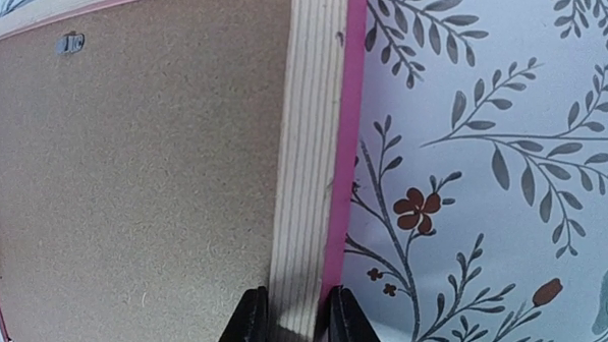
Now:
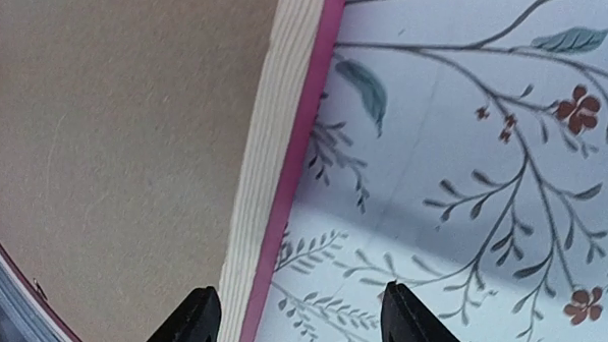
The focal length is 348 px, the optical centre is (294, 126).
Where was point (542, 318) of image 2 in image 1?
out of view
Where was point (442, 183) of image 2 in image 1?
out of view
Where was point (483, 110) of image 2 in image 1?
out of view
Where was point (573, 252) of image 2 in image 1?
out of view
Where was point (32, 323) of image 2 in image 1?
out of view
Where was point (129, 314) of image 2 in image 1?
out of view
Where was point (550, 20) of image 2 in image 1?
out of view
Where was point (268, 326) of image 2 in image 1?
out of view
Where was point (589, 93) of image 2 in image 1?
out of view
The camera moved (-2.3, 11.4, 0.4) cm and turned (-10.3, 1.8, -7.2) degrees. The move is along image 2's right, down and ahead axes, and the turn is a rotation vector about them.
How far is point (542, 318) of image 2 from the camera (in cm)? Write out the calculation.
Same point in image 1: out of view, so can't triangulate
Depth ≈ 9.4 cm
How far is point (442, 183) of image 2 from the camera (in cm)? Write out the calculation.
Same point in image 1: out of view, so can't triangulate
Depth ≈ 10.7 cm
